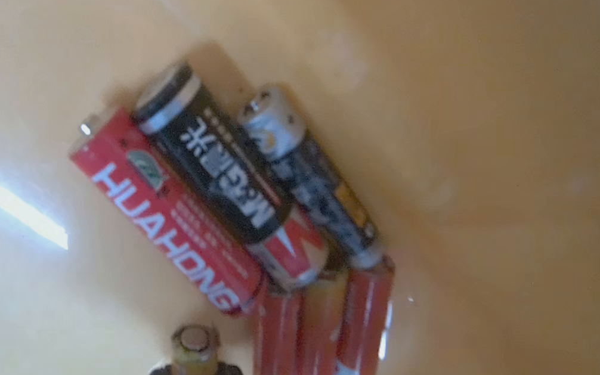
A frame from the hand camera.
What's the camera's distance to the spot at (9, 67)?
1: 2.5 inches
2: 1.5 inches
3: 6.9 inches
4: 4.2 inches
1
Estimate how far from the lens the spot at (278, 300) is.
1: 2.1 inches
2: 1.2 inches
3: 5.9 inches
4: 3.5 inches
4
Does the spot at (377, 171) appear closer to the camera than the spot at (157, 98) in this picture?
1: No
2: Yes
1
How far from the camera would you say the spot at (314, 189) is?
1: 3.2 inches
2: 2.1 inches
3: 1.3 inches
1
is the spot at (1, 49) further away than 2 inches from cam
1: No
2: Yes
2
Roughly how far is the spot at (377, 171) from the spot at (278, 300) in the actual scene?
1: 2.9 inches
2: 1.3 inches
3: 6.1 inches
2
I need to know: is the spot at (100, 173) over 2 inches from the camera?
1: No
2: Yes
2
